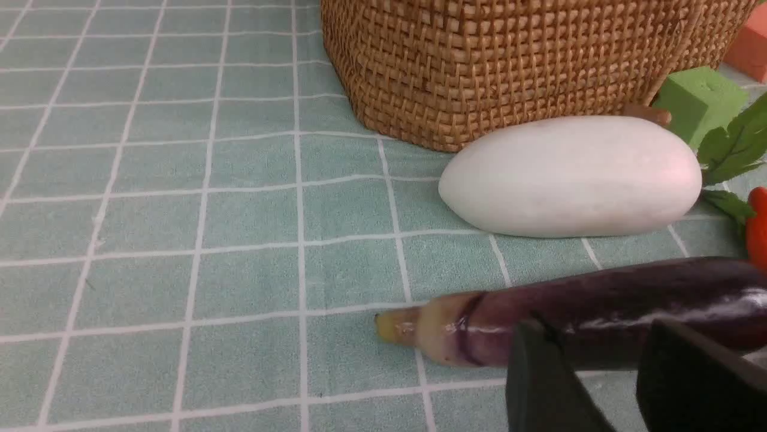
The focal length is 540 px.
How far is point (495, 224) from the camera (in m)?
0.267
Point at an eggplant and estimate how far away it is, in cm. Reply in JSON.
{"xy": [630, 294], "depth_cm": 21.7}
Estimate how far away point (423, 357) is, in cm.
22.7
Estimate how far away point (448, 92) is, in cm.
28.5
